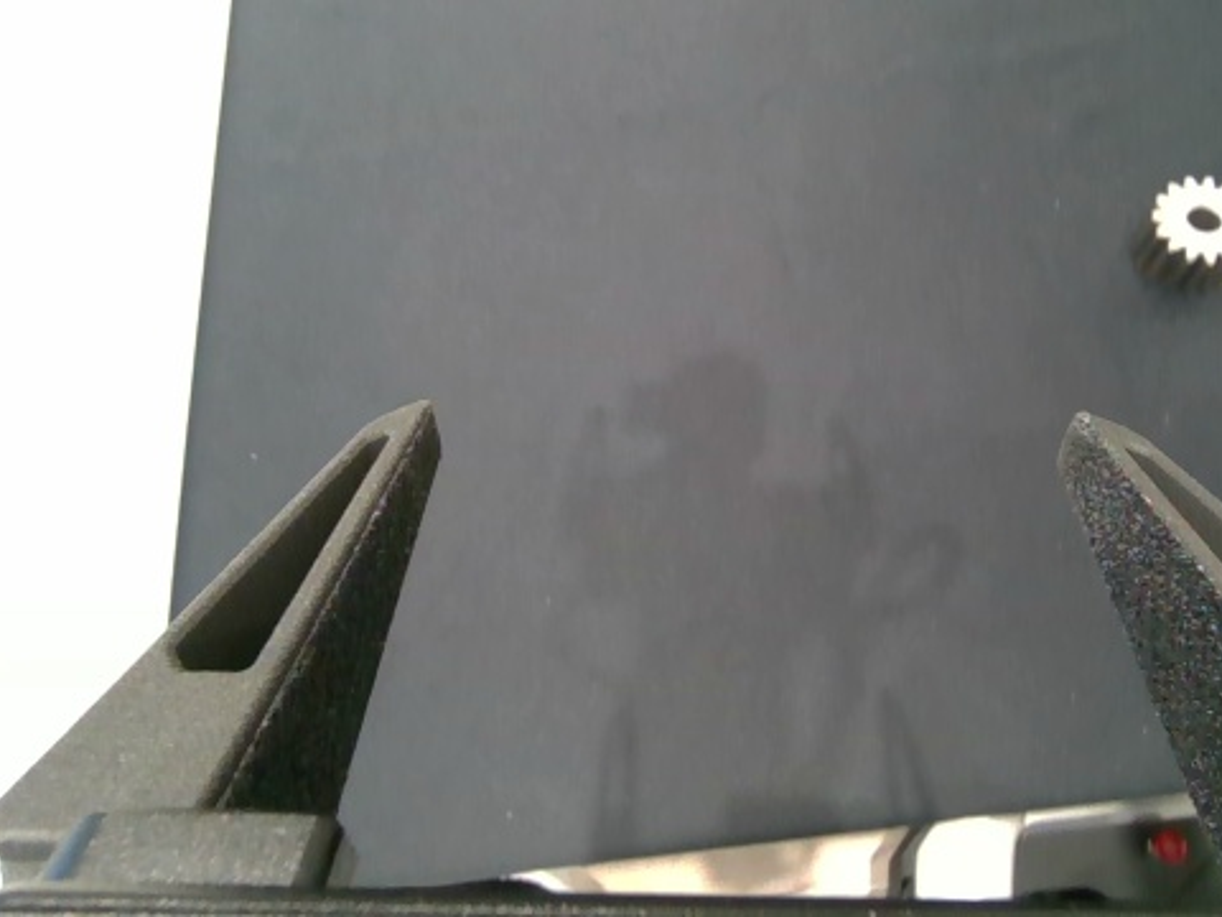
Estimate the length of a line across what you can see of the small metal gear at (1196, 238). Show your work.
Real size ≈ 4.6 cm
Edge pixels: (1176, 285), (1220, 185)
Apparent size = √((1220 − 1176)² + (285 − 185)²) = 109 px
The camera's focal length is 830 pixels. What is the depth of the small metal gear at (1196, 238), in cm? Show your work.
Distance = focal length × real size ÷ apparent size = 830 × 4.6 ÷ 109 = 35.0 cm
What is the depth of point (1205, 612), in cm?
9.0
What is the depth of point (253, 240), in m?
0.430
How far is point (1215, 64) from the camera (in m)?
0.410
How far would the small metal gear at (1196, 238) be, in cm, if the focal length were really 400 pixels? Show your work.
Distance = focal length × real size ÷ apparent size = 400 × 4.6 ÷ 109 = 16.9 cm
